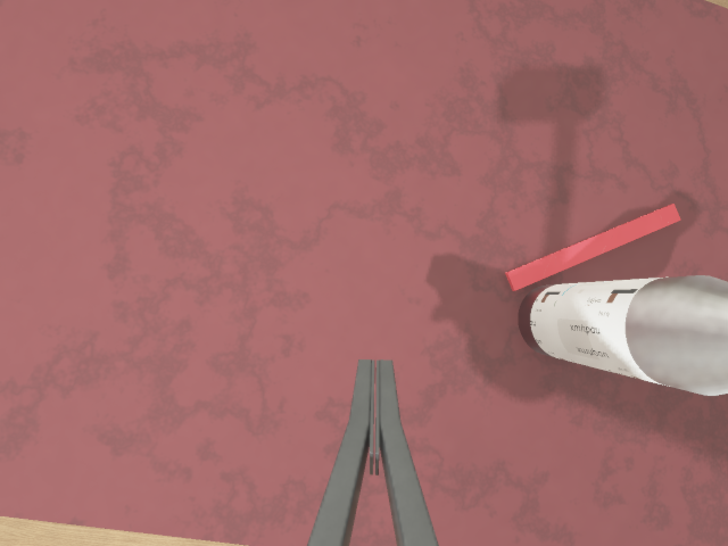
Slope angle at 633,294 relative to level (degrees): 90 deg
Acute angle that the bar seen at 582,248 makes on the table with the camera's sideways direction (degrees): 21 deg
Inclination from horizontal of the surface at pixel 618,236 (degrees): 0 deg
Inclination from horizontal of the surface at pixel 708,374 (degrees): 63 deg
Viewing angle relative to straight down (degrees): 9 deg
